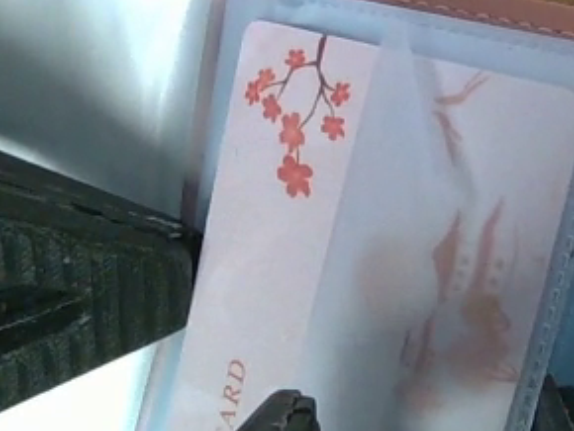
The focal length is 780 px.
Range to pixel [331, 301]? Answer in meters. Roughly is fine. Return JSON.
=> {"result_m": 0.11}
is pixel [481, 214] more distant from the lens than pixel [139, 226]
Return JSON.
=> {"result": false}
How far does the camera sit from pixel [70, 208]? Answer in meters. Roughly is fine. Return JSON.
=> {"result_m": 0.11}
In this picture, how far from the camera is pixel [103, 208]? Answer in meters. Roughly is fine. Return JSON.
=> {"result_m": 0.12}
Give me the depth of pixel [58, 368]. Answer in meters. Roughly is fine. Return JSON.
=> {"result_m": 0.12}
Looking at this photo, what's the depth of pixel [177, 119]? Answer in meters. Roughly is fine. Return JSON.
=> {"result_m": 0.13}
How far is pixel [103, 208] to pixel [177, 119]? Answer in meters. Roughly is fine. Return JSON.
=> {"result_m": 0.02}
